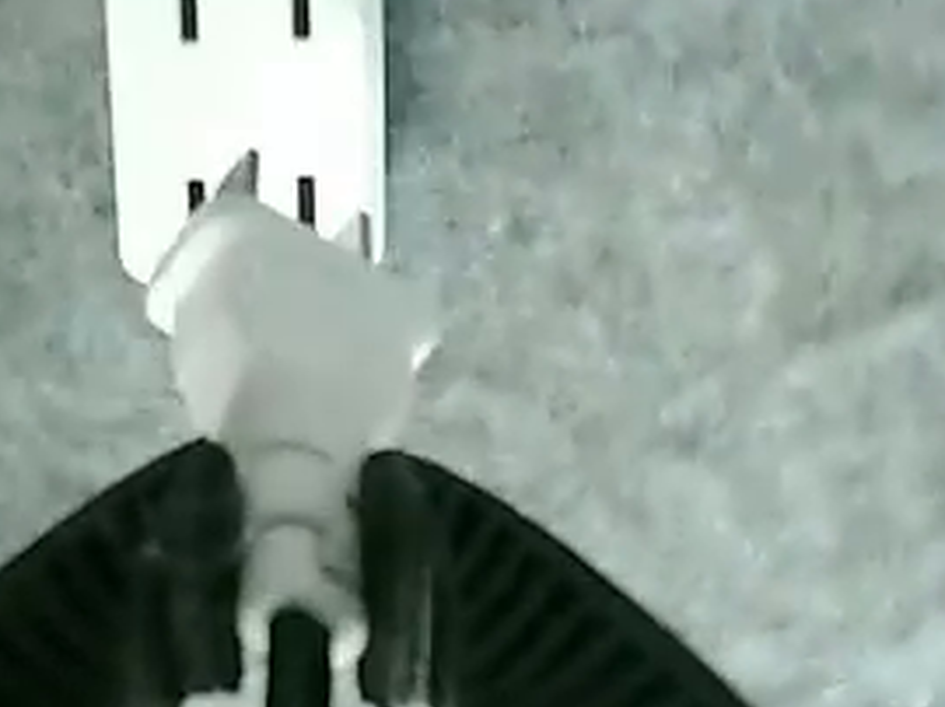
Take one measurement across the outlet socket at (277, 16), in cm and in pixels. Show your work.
Physical size ≈ 2.9 cm
Opposite edges: (106, 23), (382, 13)
Size in the image = √((382 − 106)² + (23 − 13)²) = 276 px
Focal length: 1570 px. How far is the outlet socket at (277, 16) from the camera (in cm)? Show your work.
Distance = focal length × physical size ÷ size in the image = 1570 × 2.9 ÷ 276 = 16.5 cm
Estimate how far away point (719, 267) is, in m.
0.199
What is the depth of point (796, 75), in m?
0.193
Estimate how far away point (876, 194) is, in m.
0.199
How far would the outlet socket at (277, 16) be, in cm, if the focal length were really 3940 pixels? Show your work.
Distance = focal length × physical size ÷ size in the image = 3940 × 2.9 ÷ 276 = 41.4 cm
